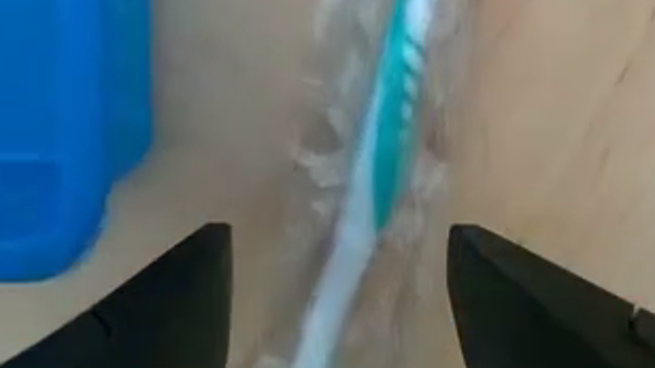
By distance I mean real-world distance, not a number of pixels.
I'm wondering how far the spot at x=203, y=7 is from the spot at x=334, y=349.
Roughly 63 mm.
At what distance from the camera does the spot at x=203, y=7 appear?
Roughly 118 mm.
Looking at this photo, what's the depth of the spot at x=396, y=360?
Roughly 119 mm.
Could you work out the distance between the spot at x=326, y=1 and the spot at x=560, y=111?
Roughly 43 mm.
